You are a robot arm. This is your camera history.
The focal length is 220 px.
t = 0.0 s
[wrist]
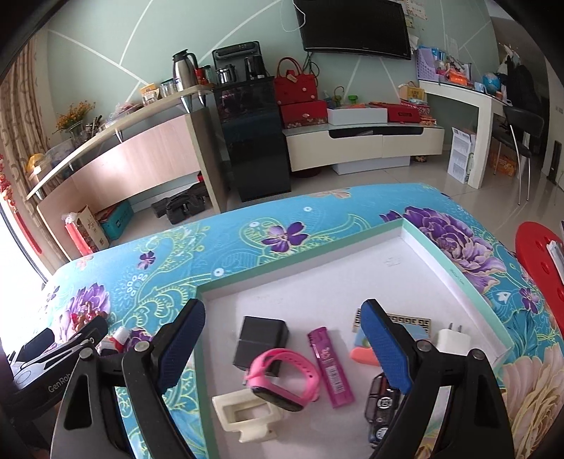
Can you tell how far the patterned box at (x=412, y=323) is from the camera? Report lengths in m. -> Around 0.168 meters.
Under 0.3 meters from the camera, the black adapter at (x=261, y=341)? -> Yes.
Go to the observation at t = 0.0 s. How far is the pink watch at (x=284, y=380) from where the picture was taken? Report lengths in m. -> 0.172 meters from the camera.
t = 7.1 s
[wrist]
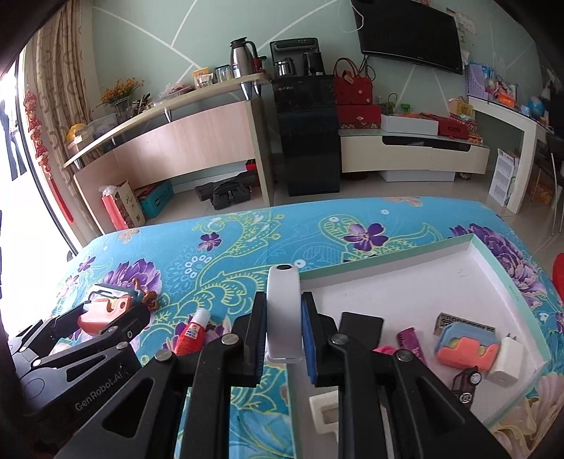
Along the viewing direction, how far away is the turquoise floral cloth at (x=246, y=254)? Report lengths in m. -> 0.313 meters or so.
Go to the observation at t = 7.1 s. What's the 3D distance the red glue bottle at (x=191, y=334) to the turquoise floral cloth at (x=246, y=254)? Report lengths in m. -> About 0.141 meters.
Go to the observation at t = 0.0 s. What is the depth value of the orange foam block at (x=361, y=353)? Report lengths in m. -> The camera is 0.159 meters from the orange foam block at (x=361, y=353).
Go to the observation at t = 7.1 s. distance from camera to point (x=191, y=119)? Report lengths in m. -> Looks like 1.134 meters.
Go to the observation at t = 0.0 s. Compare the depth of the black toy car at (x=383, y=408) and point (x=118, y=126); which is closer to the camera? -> The nearer one is the black toy car at (x=383, y=408).
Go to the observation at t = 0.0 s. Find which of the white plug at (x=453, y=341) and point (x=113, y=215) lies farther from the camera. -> Probably point (x=113, y=215).
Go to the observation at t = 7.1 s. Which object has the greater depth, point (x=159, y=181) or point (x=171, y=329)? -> It would be point (x=159, y=181).
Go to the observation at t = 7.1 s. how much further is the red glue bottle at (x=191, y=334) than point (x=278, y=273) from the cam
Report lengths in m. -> Close to 0.085 meters.
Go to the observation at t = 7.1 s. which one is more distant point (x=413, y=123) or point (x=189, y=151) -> I'd go with point (x=189, y=151).
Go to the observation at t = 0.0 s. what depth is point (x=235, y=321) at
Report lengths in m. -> Somewhere near 0.230 meters.
